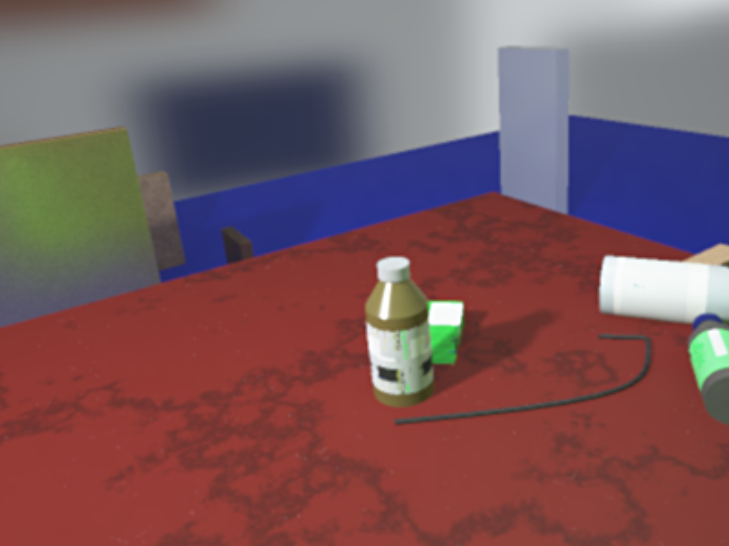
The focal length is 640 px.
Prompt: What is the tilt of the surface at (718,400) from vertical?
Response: 0 degrees

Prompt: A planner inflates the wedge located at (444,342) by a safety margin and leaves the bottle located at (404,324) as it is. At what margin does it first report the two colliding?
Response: 21 mm

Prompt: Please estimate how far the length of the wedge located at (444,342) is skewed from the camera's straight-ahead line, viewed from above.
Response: 18 degrees

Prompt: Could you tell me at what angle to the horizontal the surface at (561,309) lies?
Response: 0 degrees

